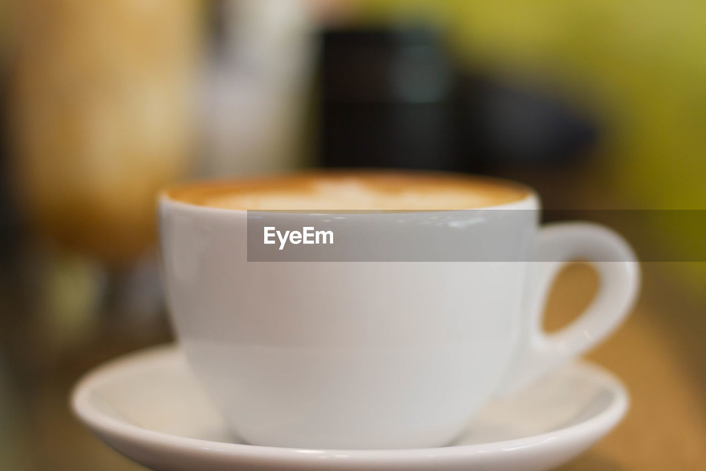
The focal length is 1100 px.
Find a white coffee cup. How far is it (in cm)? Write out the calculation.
Pixel: (378, 322)
Edges: (177, 336), (629, 307)
Apparent size = sqrt((629 - 177)^2 + (336 - 307)^2) = 453 px
True size ≈ 11.2 cm
Depth = focal length * true size / apparent size = 1100 * 11.2 / 453 = 27.2 cm
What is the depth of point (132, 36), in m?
0.393
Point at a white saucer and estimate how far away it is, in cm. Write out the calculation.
Pixel: (199, 435)
Edges: (76, 413), (610, 426)
Apparent size = sqrt((610 - 76)^2 + (426 - 413)^2) = 534 px
True size ≈ 14.4 cm
Depth = focal length * true size / apparent size = 1100 * 14.4 / 534 = 29.7 cm
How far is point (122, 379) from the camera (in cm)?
32.1
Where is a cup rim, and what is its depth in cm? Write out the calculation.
Pixel: (203, 208)
Edges: (158, 196), (536, 194)
Apparent size = sqrt((536 - 158)^2 + (196 - 194)^2) = 378 px
True size ≈ 9.9 cm
Depth = focal length * true size / apparent size = 1100 * 9.9 / 378 = 28.8 cm
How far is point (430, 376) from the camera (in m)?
0.272
